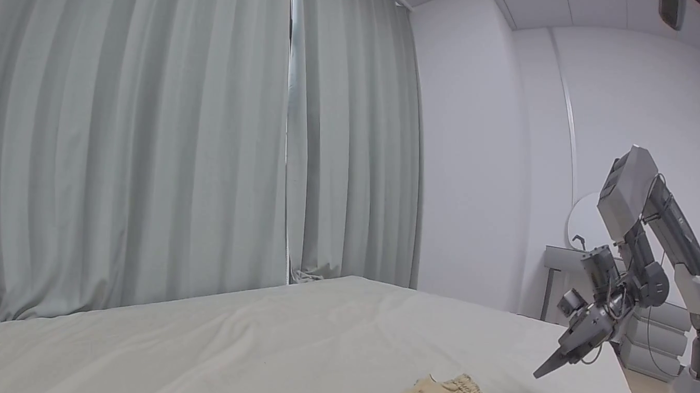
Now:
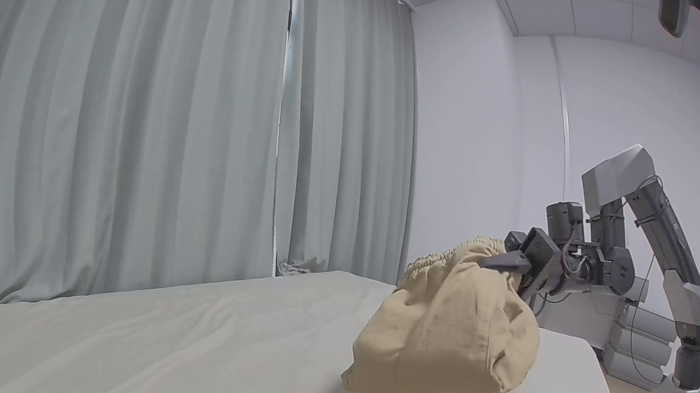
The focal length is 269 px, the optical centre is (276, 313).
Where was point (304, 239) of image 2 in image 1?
[316, 246]
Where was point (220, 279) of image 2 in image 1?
[235, 288]
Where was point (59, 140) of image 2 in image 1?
[71, 157]
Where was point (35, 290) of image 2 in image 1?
[52, 306]
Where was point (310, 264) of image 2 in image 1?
[323, 270]
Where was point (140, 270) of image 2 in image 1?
[156, 282]
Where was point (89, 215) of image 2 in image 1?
[104, 231]
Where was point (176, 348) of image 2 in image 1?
[198, 360]
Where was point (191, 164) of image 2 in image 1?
[202, 176]
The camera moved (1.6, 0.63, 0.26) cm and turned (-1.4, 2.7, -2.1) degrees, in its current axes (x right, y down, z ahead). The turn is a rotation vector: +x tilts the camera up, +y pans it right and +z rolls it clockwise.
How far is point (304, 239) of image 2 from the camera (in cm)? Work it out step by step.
In image 1: (316, 246)
Lens distortion: small
Corrected for the turn = (316, 246) rotated by (1.4, -2.7, 2.1) degrees = (306, 241)
Disparity in x = 306 - 304 = 2 px, too small to triangulate
Depth by eye: about 151.9 cm
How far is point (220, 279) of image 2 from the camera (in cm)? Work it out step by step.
In image 1: (235, 288)
Lens distortion: small
Corrected for the turn = (235, 288) rotated by (1.4, -2.7, 2.1) degrees = (223, 279)
Disparity in x = 223 - 220 = 3 px, too small to triangulate
Depth by eye: about 131.5 cm
